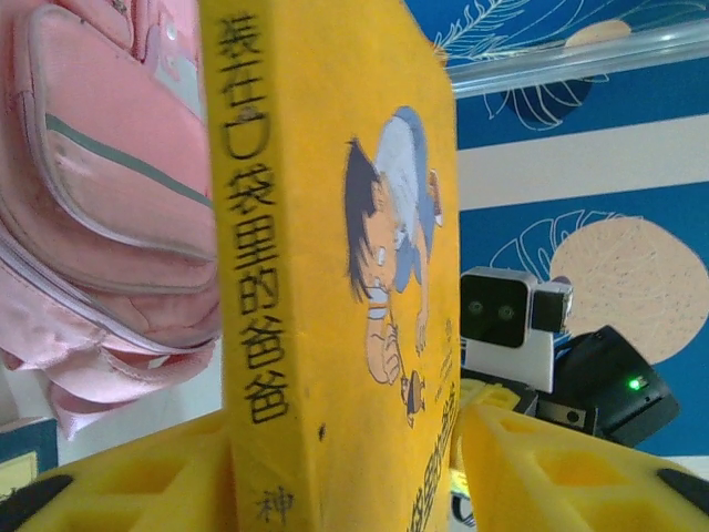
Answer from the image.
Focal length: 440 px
Judging by eye, point (x=540, y=471) is 64 millimeters from the camera.
Point (x=346, y=316) appears at a camera distance of 75 millimeters.
The camera depth at point (x=245, y=311) is 56 millimeters.
The range from the camera to point (x=326, y=295) is 69 millimeters.
